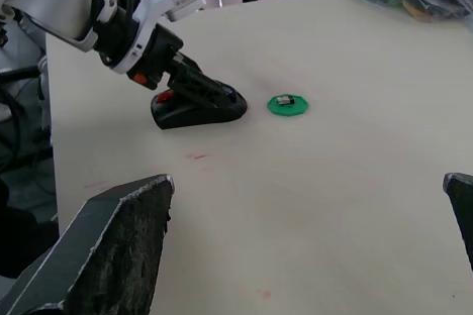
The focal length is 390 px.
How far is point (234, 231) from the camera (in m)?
0.30
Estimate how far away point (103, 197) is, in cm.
7.3
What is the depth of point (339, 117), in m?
0.44
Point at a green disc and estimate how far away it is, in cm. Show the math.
Position in the image: (281, 104)
Edges: (267, 105), (307, 105)
Size in pixels = 307 - 267 = 40 px
Physical size: about 4.8 cm
Depth = focal length * physical size / size in pixels = 390 * 4.8 / 40 = 46.8 cm
